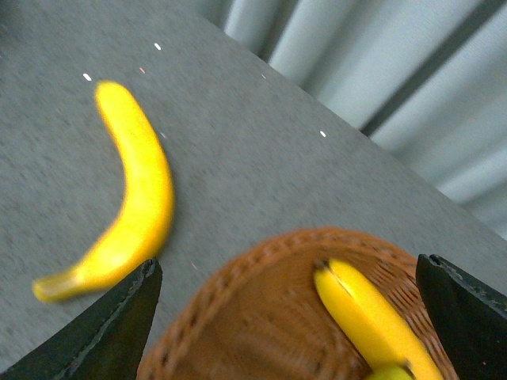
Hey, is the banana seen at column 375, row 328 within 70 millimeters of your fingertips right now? no
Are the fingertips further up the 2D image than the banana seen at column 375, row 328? yes
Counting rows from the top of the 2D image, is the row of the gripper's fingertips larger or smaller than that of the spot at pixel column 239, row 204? larger
